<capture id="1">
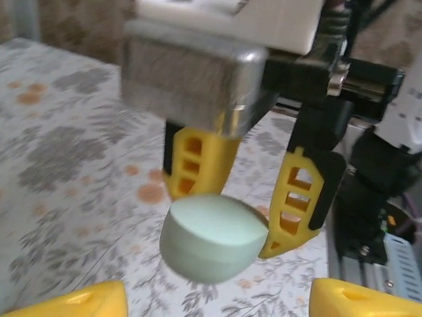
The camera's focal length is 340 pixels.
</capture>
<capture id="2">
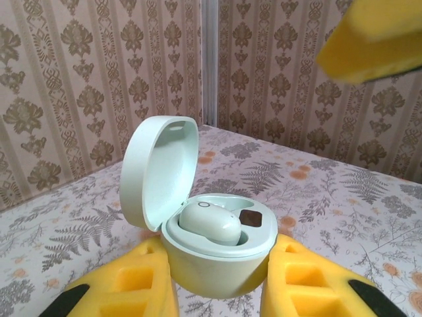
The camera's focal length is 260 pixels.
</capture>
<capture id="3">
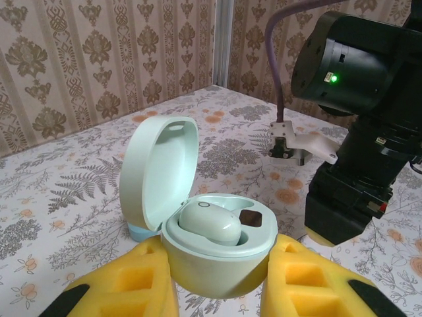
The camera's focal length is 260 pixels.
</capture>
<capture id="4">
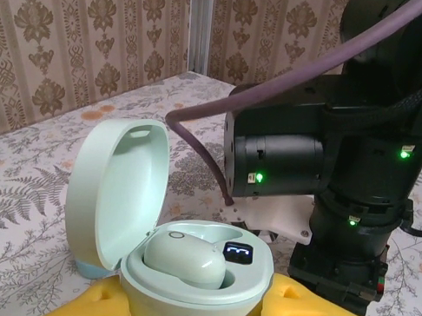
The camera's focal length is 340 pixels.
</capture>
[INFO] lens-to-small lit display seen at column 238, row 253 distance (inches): 4
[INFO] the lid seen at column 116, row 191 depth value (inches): 4
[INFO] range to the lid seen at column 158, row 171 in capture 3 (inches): 4
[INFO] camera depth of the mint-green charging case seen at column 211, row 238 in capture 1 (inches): 5
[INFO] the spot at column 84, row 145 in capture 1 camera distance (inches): 21
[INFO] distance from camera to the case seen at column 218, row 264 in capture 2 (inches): 3
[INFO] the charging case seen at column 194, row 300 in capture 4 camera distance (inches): 3
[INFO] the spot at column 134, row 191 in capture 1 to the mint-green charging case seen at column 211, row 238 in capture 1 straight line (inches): 14
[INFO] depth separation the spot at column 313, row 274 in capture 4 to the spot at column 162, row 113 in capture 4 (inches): 16
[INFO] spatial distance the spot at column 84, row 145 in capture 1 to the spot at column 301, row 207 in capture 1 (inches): 18
